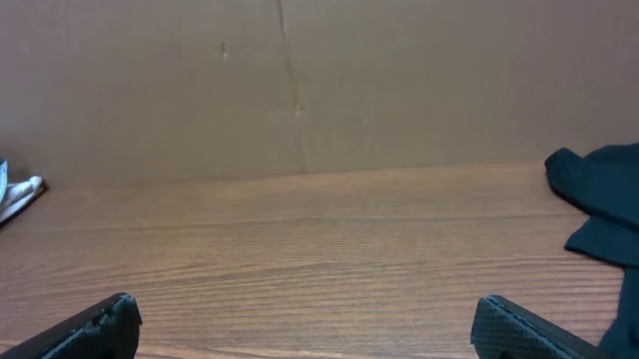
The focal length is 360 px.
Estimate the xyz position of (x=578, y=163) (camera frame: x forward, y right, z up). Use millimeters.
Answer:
(495, 350, 22)

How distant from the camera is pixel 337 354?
30.0cm

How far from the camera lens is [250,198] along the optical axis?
1.918 feet

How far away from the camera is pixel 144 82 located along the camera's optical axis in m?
0.595

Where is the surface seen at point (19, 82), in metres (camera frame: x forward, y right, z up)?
(0.619, -0.539, 0.174)

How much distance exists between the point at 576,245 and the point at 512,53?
28.9cm

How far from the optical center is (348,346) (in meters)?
0.306

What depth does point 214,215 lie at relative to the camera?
547 millimetres

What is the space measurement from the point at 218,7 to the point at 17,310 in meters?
0.473

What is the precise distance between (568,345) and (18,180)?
938 millimetres

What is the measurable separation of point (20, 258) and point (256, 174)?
375mm

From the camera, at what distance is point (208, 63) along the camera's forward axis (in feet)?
1.878

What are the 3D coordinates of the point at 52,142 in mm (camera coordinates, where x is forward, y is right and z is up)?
(672, -518, 72)

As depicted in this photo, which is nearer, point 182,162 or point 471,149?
point 471,149

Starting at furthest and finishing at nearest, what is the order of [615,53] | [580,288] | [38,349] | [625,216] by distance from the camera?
[615,53], [625,216], [580,288], [38,349]

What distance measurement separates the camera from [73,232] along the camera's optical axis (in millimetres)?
551

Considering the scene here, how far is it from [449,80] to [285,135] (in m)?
0.275

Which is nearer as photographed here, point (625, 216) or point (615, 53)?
point (625, 216)

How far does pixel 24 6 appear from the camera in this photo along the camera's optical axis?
1.816ft

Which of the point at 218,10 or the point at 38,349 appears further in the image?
the point at 218,10

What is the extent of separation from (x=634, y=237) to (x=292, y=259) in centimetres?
35.2

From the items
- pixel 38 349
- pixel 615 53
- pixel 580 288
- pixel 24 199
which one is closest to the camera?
pixel 38 349

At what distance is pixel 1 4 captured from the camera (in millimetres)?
556
